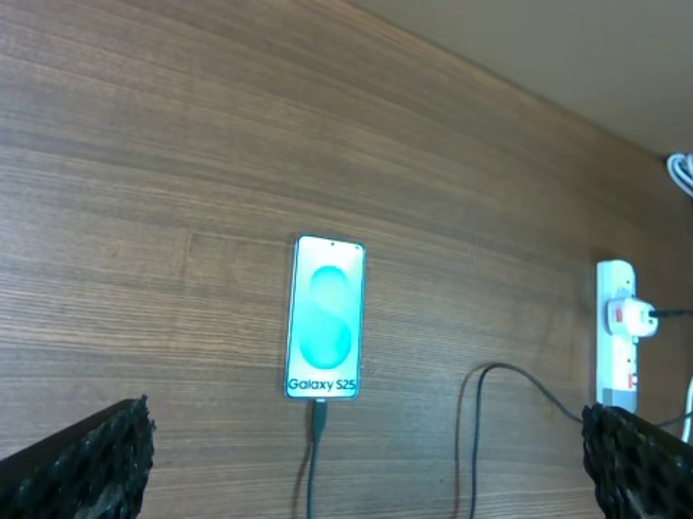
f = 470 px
pixel 221,326 camera range - 397 mm
pixel 555,170 camera range - 626 mm
pixel 44,71 camera range - 368 mm
pixel 208,189 camera range - 410 mm
pixel 547,488 camera range - 533 mm
